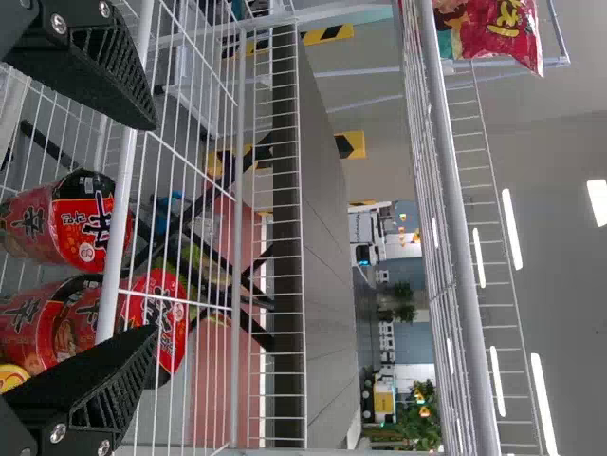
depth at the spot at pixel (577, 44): 1.55 metres
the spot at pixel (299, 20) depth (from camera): 0.66 metres
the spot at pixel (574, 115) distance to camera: 1.46 metres
